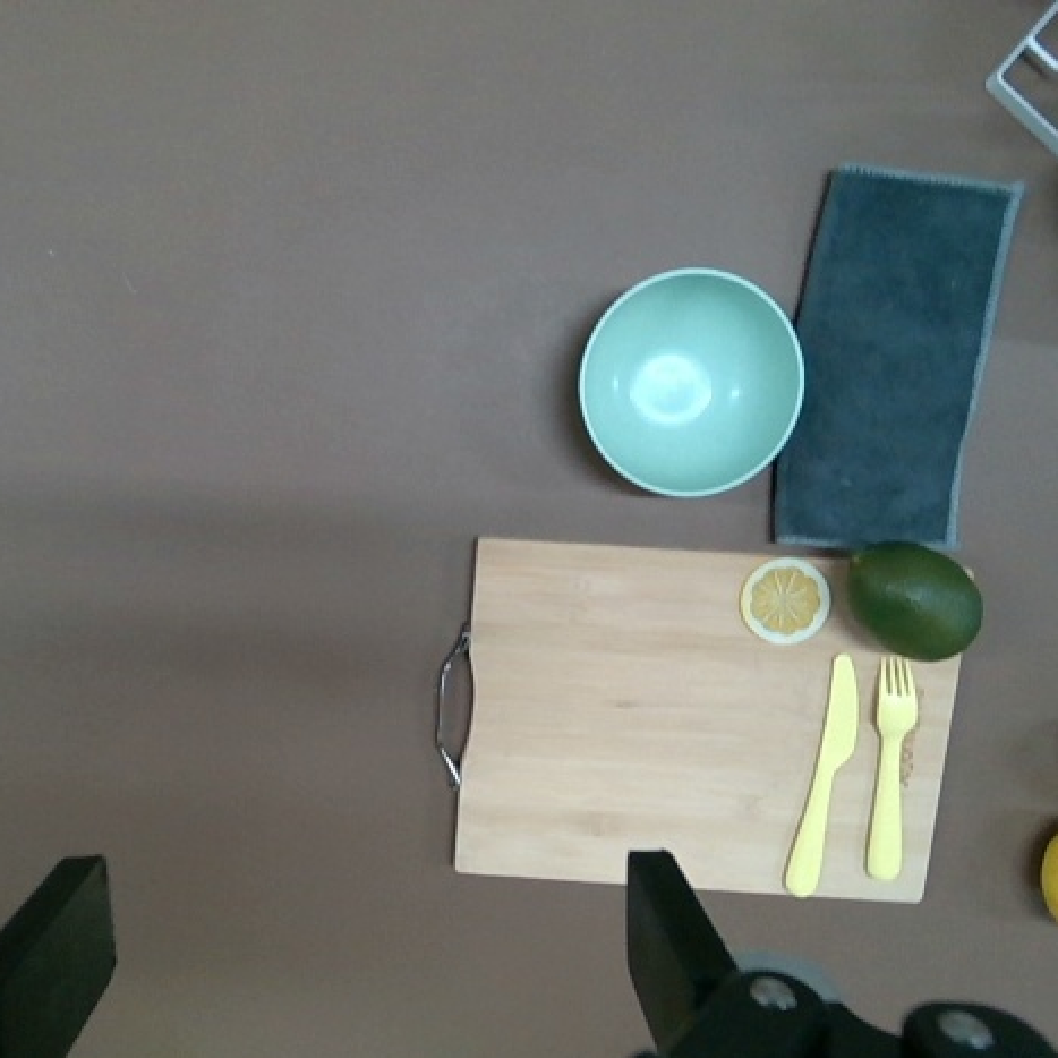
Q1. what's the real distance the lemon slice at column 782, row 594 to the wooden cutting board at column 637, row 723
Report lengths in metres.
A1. Around 0.129 m.

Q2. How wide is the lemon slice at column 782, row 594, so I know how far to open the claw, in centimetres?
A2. Around 5.8 cm.

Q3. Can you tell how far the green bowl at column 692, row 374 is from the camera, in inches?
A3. Around 22.1 in.

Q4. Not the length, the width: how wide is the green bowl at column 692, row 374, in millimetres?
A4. Around 132 mm.

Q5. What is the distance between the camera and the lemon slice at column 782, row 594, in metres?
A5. Around 0.576 m.

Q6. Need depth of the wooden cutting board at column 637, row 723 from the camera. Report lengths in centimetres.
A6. Around 59.4 cm.

